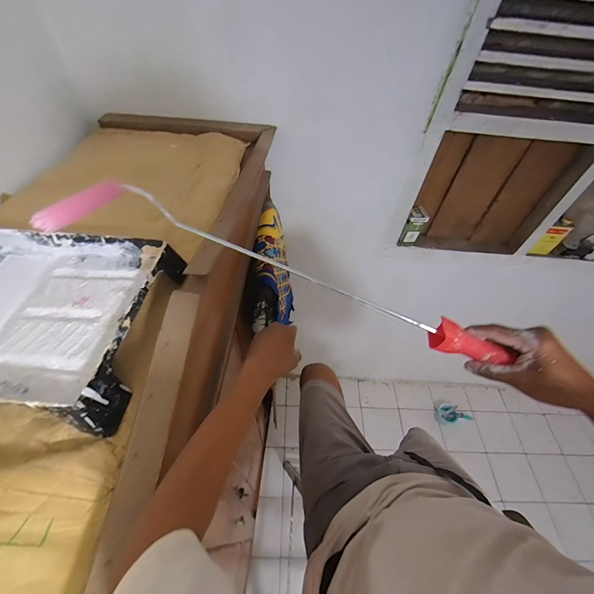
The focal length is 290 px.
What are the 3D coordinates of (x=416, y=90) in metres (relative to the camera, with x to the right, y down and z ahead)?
(0.368, -0.635, 0.902)

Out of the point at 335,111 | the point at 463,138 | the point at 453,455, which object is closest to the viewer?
the point at 463,138

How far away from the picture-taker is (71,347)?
1.385 ft

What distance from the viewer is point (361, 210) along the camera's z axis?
1366 mm

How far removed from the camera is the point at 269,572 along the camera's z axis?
5.792 ft

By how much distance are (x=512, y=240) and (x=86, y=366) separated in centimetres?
165.3

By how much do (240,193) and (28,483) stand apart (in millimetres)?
547

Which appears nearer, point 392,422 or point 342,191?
point 342,191

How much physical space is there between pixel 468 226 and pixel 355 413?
1.684m

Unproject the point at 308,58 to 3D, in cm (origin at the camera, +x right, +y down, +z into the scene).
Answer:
(4.3, -85.2, 104.9)

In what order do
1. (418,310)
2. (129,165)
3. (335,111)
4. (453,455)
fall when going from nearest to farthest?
(129,165), (335,111), (418,310), (453,455)

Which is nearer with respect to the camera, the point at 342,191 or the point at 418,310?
the point at 342,191

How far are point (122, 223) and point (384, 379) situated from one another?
2.410m

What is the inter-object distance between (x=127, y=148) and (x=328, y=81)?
0.733 meters

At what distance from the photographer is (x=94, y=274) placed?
51.5 centimetres

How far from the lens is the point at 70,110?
0.894 metres

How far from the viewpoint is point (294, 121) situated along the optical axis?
1256 millimetres

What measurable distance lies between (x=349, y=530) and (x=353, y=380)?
2.157 meters

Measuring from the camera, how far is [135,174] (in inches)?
30.37

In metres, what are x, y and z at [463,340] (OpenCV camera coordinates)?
(0.188, 0.049, 0.332)

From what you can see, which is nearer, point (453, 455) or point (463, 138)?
point (463, 138)

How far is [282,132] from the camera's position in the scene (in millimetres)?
1312

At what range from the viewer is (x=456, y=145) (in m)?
1.032
